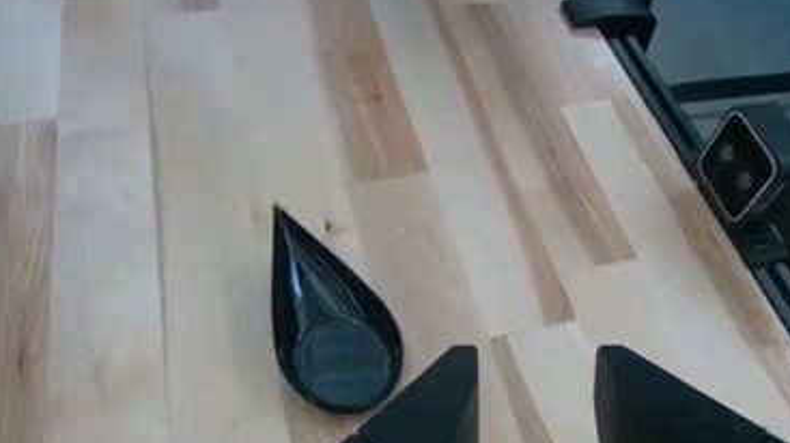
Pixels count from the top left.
Input: Euclidean distance, fingertips → the glossy black leaf-shaped mini plate @ (336,338) (centimetres)? Digits only.
Output: 19.1
